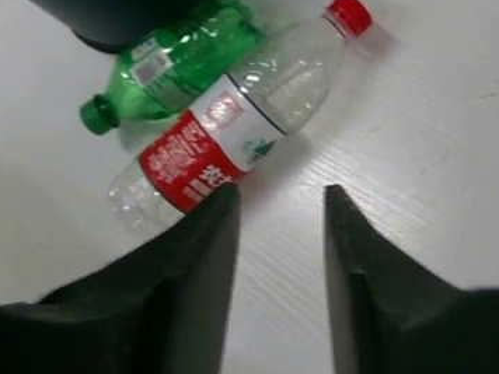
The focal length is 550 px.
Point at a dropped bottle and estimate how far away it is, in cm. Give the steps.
Pixel: (275, 88)
Edges: (119, 219), (368, 12)
Size in pixels = √((368 − 119)² + (219 − 12)²) = 324 px
Real size ≈ 22.5 cm
Depth = focal length × real size / size in pixels = 550 × 22.5 / 324 = 38.2 cm
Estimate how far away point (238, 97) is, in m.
0.37
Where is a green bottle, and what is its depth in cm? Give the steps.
Pixel: (159, 74)
Edges: (88, 126), (252, 11)
Size in pixels = √((252 − 88)² + (126 − 11)²) = 200 px
Real size ≈ 16.0 cm
Depth = focal length × real size / size in pixels = 550 × 16.0 / 200 = 44.0 cm
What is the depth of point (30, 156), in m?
0.51
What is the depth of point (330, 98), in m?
0.41
